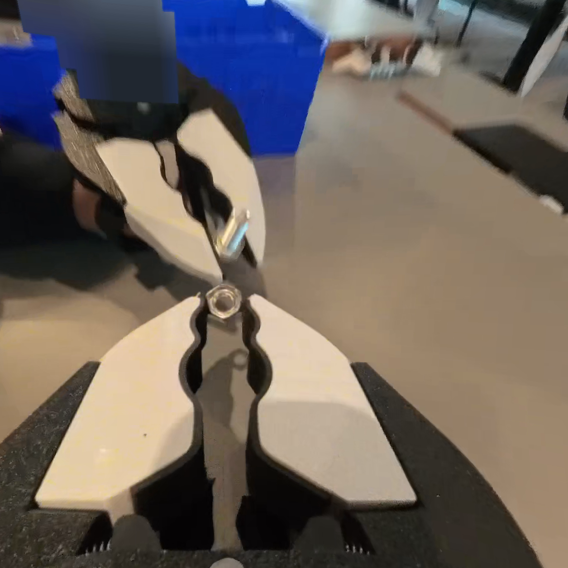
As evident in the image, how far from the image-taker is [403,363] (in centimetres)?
23.6

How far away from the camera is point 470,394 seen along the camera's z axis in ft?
0.743

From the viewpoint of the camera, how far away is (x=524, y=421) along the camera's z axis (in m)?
0.219

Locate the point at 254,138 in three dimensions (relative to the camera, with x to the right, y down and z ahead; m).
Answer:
(-0.035, -0.144, 0.394)

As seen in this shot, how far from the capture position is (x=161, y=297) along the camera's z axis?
247mm

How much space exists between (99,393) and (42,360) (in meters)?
0.160

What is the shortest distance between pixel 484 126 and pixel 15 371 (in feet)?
1.896

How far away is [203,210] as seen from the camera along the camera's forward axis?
0.694 ft

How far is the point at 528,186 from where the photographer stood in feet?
1.439

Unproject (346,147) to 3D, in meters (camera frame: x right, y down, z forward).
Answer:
(0.064, -0.147, 0.449)

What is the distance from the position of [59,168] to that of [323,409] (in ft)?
0.860

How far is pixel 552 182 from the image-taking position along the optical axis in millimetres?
438

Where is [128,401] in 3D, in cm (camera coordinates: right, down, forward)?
(-3.5, 2.6, 7.4)

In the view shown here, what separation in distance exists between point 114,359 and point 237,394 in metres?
0.123

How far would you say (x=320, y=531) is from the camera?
0.054 metres

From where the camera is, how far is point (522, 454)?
0.203 meters
